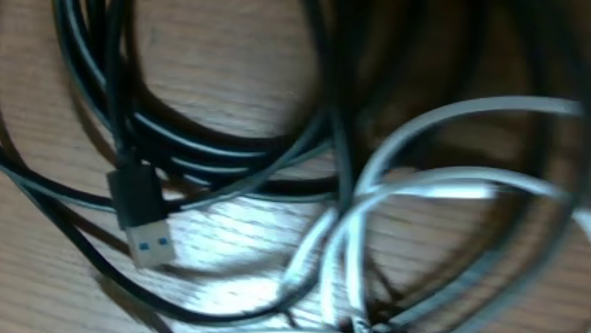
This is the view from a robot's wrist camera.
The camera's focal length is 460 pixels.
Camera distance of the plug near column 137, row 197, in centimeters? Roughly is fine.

13 cm from the camera.

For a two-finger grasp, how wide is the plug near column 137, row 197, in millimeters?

Approximately 14 mm.

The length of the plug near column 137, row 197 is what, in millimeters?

31 mm, roughly.

